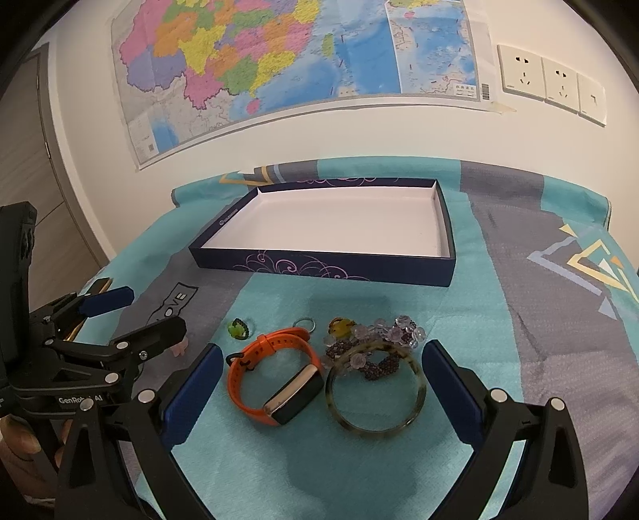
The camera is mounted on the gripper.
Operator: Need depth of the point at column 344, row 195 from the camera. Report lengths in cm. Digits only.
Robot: 35.4
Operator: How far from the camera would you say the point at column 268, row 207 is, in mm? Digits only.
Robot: 386
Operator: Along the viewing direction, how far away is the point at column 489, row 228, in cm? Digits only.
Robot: 24.4
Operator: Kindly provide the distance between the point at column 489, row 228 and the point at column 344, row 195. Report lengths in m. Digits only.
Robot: 0.213
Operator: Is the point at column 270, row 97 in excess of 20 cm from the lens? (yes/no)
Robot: Yes.
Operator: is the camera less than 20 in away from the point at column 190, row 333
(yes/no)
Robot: Yes.
